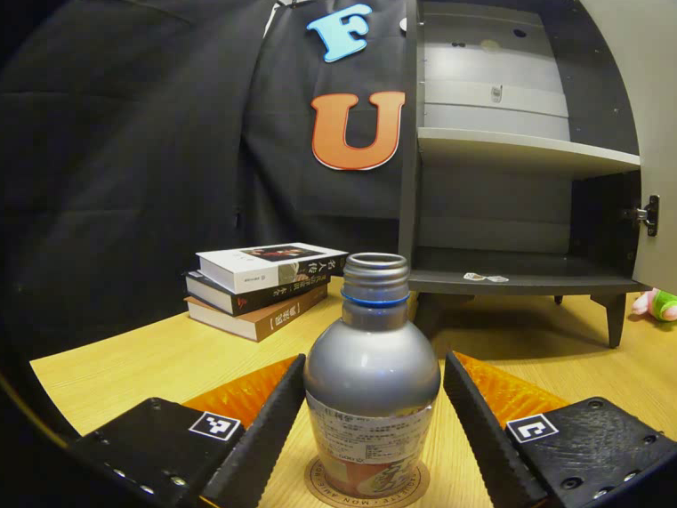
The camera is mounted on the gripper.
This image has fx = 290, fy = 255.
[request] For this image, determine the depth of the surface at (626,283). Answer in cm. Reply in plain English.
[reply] The estimated depth of the surface at (626,283) from the camera is 23.0 cm.
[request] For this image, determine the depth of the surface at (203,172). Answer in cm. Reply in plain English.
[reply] The estimated depth of the surface at (203,172) from the camera is 73.3 cm.
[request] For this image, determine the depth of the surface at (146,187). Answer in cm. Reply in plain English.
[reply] The estimated depth of the surface at (146,187) from the camera is 60.8 cm.
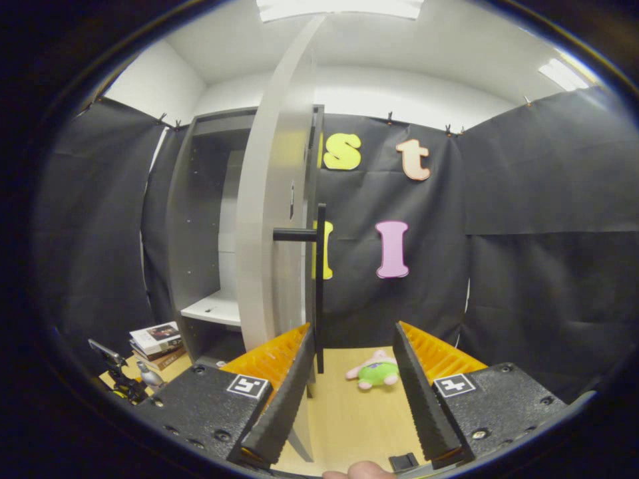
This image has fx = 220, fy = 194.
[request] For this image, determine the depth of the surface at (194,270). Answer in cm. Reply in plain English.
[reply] The estimated depth of the surface at (194,270) from the camera is 58.7 cm.
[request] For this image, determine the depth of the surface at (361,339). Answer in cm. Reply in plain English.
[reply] The estimated depth of the surface at (361,339) from the camera is 94.5 cm.
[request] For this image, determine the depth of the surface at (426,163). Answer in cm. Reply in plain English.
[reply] The estimated depth of the surface at (426,163) from the camera is 102.6 cm.
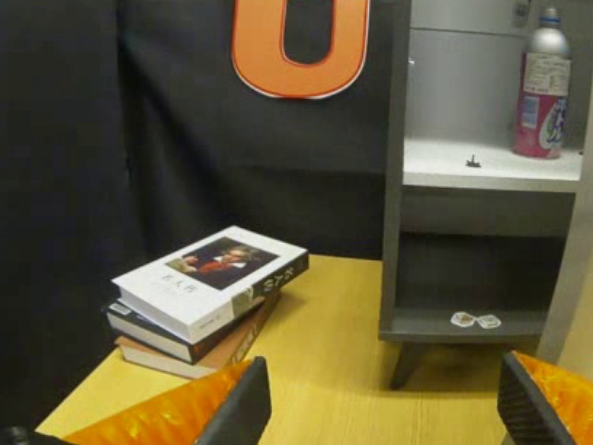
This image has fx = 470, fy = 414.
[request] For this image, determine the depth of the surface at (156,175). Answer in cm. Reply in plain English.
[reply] The estimated depth of the surface at (156,175) from the camera is 97.4 cm.
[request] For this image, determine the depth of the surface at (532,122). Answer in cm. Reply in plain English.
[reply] The estimated depth of the surface at (532,122) from the camera is 44.7 cm.
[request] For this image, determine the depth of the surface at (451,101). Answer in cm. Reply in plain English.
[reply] The estimated depth of the surface at (451,101) from the camera is 62.3 cm.
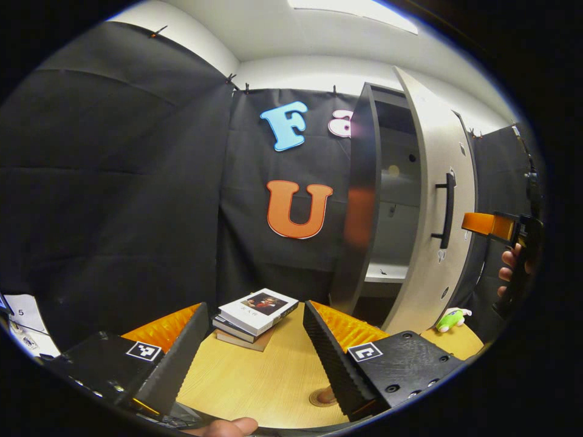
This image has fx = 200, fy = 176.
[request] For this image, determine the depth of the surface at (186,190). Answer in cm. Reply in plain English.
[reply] The estimated depth of the surface at (186,190) from the camera is 67.7 cm.
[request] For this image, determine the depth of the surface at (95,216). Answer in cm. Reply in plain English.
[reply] The estimated depth of the surface at (95,216) from the camera is 36.0 cm.
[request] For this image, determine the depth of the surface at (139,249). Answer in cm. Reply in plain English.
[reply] The estimated depth of the surface at (139,249) from the camera is 50.9 cm.
